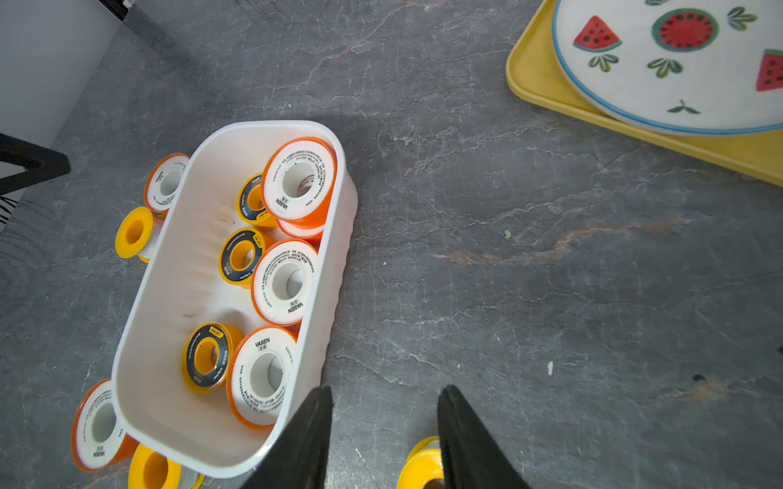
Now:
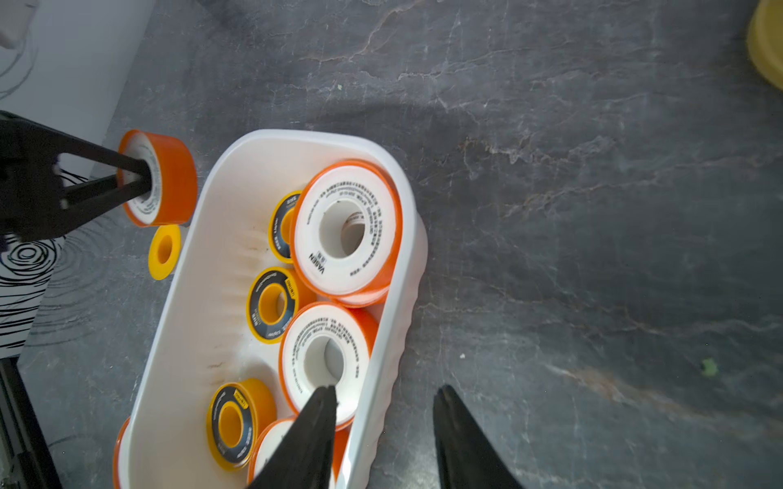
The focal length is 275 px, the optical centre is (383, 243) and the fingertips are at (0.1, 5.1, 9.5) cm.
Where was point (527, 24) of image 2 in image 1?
[409, 68]
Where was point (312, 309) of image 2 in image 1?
[277, 247]
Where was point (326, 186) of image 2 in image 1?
[286, 155]
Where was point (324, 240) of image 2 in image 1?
[286, 190]
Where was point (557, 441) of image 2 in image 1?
[441, 296]
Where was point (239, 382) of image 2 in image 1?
[212, 322]
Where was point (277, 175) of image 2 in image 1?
[246, 158]
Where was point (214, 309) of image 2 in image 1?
[191, 266]
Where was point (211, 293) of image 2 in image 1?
[189, 251]
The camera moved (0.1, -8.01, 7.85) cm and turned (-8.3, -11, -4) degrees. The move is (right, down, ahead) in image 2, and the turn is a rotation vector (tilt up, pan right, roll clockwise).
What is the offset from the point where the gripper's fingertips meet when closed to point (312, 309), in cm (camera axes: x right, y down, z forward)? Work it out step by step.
In image 1: (277, 247)
Lens distortion: small
Without the rotation = (277, 247) rotated by (8.3, 11, 4) degrees = (335, 202)
Parallax in y = 202 - 309 = -107 px
Pixels from centre = 202 - 243 = -41 px
Depth = (focal length × move down - pixels from centre × move ahead) / parallax = (275 × (-8.01) - (-41) × 7.85) / (-107) = (-2202.75 - (-321.85)) / (-107) = -1880.9 / (-107) = 17.6 cm
Right of the camera ≈ -4.5 cm
Down from the camera ≈ 4.0 cm
From the fingertips = (right, down, depth) - fingertips = (-4.5, 4.0, 17.6) - (0.1, 5.1, 9.5) = (-4.6, -1.1, 8.1) cm
Between the fingers? no
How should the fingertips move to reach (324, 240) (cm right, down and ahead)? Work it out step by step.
In image 1: (286, 190)
Lens distortion: small
Without the rotation = (286, 190) rotated by (8.3, 11, 4) degrees = (345, 146)
Parallax in y = 146 - 240 = -94 px
Pixels from centre = 146 - 243 = -97 px
Depth = (focal length × move down - pixels from centre × move ahead) / parallax = (275 × (-8.01) - (-97) × 7.85) / (-94) = (-2202.75 - (-761.45)) / (-94) = -1441.3 / (-94) = 15.3 cm
Right of the camera = (x - centre x) × depth / focal length = (324 - 383) × 15.3 / 275 = -3.3 cm
Down from the camera = (y - centre y) × depth / focal length = (240 - 243) × 15.3 / 275 = -0.2 cm
From the fingertips = (right, down, depth) - fingertips = (-3.3, -0.2, 15.3) - (0.1, 5.1, 9.5) = (-3.4, -5.3, 5.8) cm
Between the fingers? no
